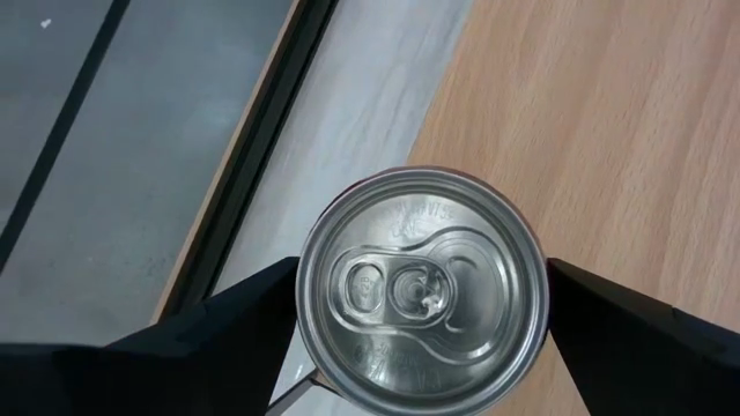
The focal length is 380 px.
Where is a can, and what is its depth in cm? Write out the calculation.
Location: (422, 294)
Edges: (296, 291), (548, 291)
Apparent size = 548 − 296 = 252 px
True size ≈ 5.2 cm
Depth = focal length × true size ÷ apparent size = 380 × 5.2 ÷ 252 = 7.8 cm
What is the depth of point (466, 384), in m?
0.075
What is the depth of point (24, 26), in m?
1.332
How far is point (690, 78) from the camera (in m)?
0.195
